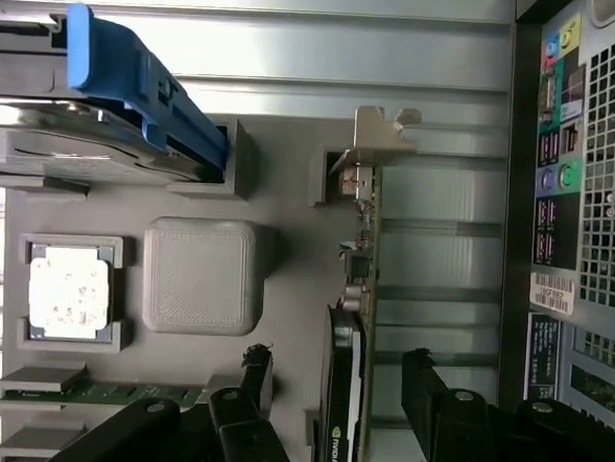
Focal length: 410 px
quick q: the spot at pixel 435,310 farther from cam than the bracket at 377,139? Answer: yes
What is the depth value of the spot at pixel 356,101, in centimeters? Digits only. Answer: 24.2
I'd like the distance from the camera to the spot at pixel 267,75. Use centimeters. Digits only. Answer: 24.3
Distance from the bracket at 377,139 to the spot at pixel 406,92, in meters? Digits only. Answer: 0.139
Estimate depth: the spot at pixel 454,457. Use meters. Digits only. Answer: 0.078
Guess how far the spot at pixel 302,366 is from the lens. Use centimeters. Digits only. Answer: 24.1
